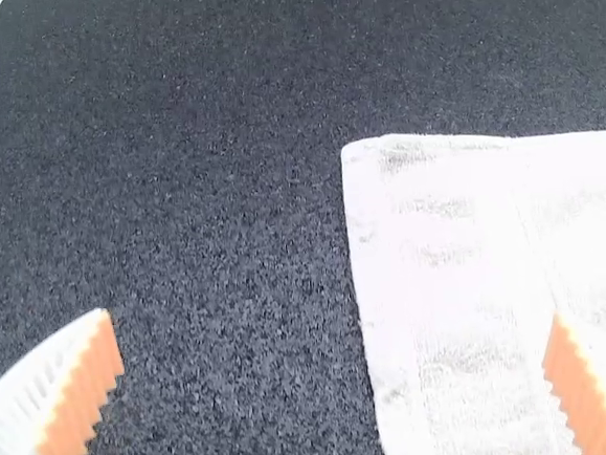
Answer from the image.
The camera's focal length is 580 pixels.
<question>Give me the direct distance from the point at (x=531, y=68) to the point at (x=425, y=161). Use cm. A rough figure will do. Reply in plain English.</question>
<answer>approx 12 cm</answer>
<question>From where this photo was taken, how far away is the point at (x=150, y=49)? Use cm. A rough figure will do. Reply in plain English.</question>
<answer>It's about 35 cm away.</answer>
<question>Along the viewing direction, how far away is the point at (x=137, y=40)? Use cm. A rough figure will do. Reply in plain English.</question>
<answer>36 cm or so.</answer>
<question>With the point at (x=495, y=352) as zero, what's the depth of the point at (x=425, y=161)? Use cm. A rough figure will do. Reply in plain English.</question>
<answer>5 cm behind.</answer>
